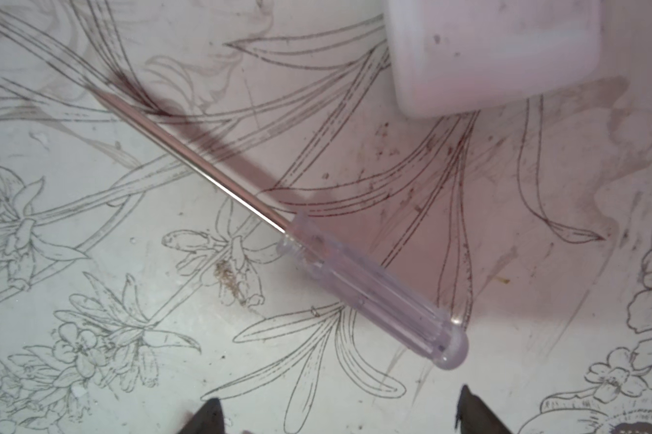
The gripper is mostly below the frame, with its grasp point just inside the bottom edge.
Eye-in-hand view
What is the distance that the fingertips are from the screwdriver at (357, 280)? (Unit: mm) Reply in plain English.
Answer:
Close to 43 mm.
